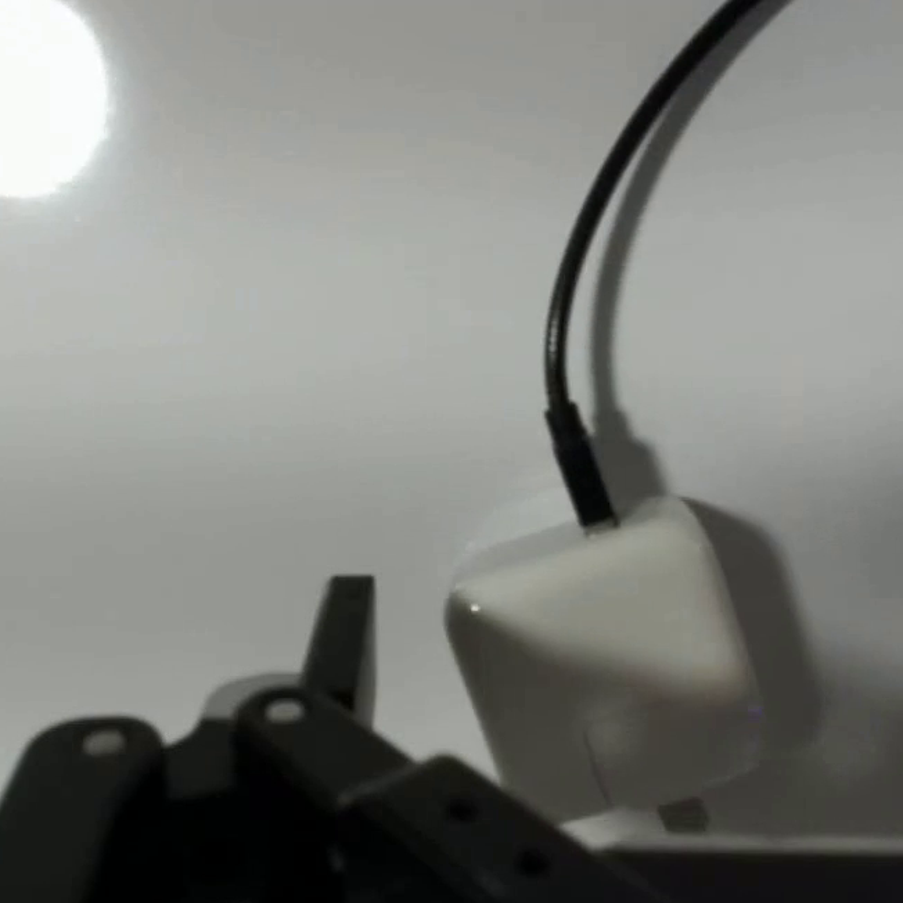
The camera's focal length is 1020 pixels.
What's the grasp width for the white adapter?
It's about 4.6 cm across.
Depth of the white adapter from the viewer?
The camera is 16.5 cm from the white adapter.
